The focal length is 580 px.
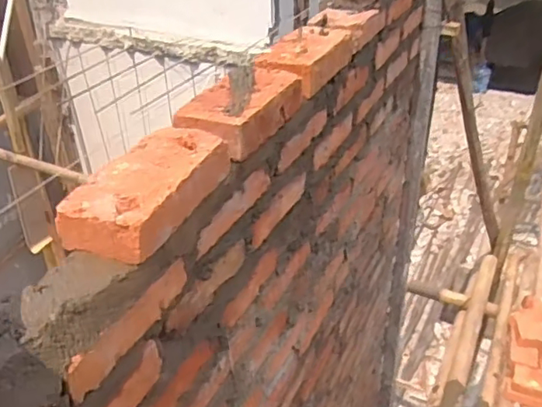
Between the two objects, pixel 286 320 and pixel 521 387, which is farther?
pixel 521 387

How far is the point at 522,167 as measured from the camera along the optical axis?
2.042 meters

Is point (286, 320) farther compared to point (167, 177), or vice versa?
point (286, 320)

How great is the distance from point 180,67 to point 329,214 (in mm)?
2017

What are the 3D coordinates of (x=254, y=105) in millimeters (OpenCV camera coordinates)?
(-17, -99, 585)

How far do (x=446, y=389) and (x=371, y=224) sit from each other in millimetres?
869

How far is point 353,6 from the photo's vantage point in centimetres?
87.3

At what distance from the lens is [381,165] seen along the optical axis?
3.695 ft

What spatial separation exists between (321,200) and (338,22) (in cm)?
25.5

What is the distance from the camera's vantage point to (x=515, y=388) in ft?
5.531

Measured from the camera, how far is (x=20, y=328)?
39.1cm

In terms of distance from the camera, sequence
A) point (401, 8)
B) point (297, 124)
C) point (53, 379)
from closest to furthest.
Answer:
point (53, 379) < point (297, 124) < point (401, 8)

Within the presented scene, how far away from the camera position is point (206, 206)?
53.0 centimetres

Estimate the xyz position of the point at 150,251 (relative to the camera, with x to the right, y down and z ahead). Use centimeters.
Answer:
(-9.4, 3.7, 45.2)

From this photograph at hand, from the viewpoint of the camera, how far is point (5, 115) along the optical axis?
269.1 centimetres

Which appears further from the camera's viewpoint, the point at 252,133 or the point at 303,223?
the point at 303,223

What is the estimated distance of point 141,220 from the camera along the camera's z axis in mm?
437

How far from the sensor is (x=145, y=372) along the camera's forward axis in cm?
49.0

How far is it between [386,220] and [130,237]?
2.977ft

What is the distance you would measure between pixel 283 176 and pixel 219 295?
0.537 ft

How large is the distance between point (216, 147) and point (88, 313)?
18.7cm

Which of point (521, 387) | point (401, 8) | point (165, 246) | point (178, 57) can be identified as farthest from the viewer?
point (178, 57)

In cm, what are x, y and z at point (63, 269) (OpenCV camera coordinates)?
(-15.8, 5.1, 44.1)
